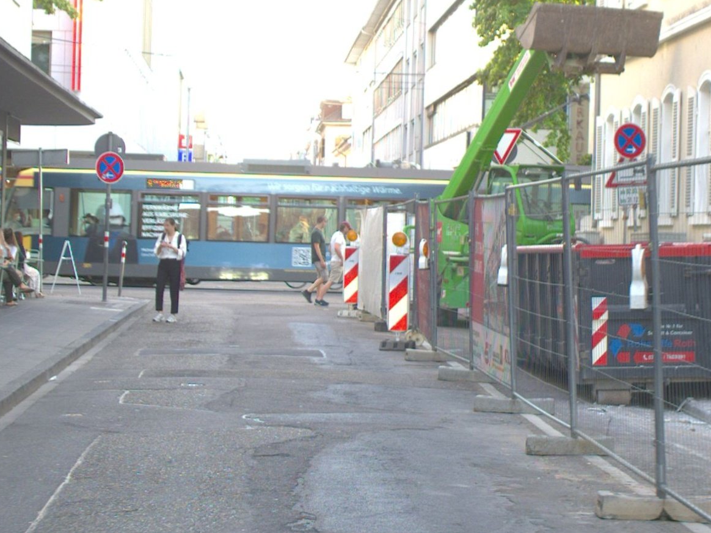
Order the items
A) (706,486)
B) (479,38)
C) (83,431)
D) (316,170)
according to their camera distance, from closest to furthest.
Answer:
(706,486), (83,431), (316,170), (479,38)

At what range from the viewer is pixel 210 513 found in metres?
11.5

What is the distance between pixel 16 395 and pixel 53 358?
15.8 ft

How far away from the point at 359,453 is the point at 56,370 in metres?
7.37

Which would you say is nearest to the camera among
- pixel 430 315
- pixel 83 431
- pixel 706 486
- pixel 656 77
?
pixel 706 486

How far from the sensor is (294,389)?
795 inches

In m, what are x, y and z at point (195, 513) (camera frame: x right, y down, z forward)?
(-0.88, 1.36, 11.55)

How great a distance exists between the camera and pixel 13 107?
1489 inches

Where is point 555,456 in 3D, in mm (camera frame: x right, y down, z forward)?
(1429, 1353, 14992)

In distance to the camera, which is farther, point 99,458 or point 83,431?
point 83,431

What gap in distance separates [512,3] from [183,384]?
40.9 meters

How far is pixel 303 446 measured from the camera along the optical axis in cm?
1490

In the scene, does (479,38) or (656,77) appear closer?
(656,77)

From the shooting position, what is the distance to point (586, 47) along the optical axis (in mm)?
33751

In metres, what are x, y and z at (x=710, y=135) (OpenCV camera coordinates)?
(5.52, -2.02, 32.74)

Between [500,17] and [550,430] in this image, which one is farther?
[500,17]

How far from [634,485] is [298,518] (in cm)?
297

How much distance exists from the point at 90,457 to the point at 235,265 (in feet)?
131

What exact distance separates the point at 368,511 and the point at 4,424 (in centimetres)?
600

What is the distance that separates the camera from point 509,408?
18.6m

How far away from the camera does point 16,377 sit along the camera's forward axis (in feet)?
65.7

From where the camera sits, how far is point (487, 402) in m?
19.5

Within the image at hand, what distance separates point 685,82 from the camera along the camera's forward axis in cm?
3530
